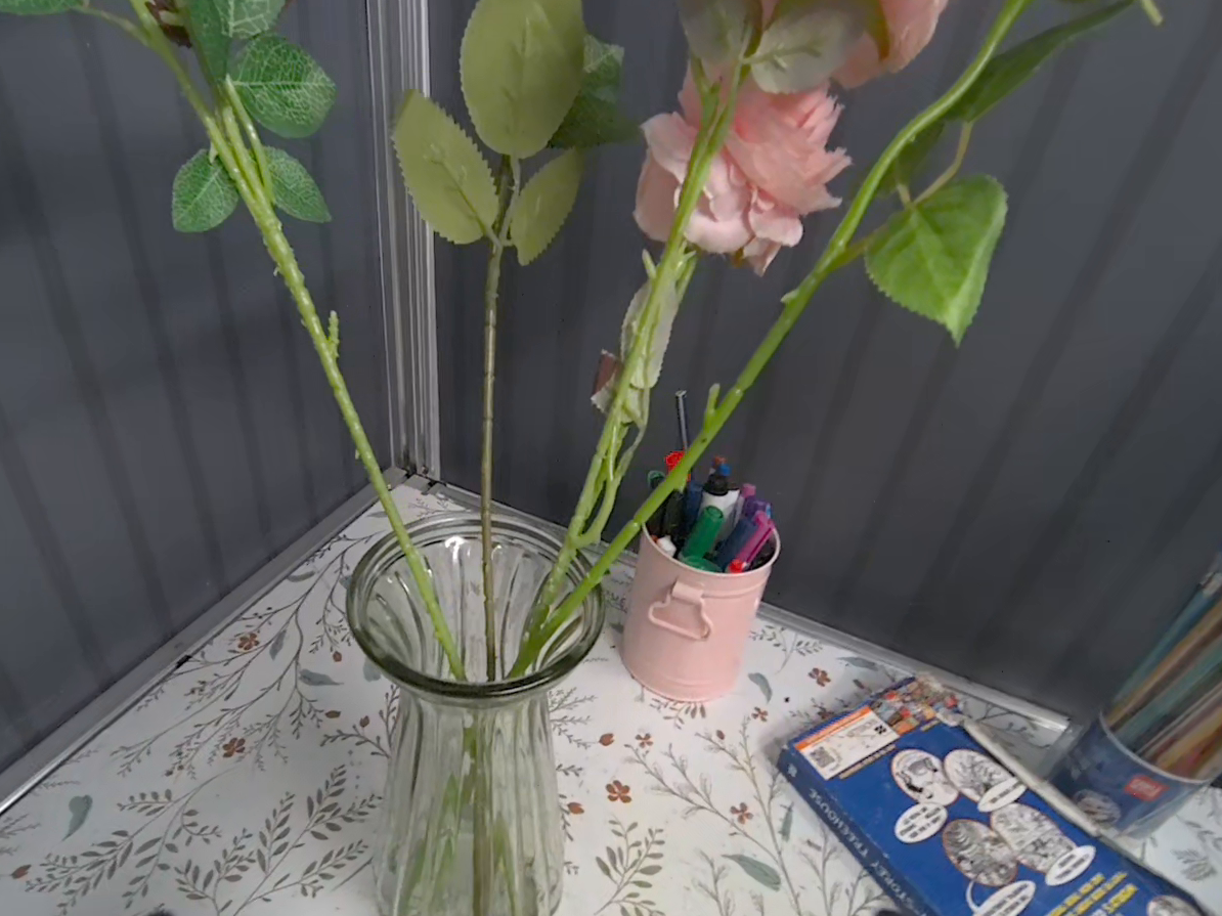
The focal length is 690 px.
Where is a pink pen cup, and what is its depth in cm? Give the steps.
Position in the image: (686, 629)
Edges: (628, 596), (752, 622)
Apparent size = √((752 - 628)² + (622 - 596)²) = 127 px
Physical size ≈ 8.5 cm
Distance from the camera = focal length · physical size / apparent size = 690 · 8.5 / 127 = 46.2 cm
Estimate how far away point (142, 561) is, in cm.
49.5
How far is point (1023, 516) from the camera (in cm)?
50.9
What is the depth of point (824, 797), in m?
0.431
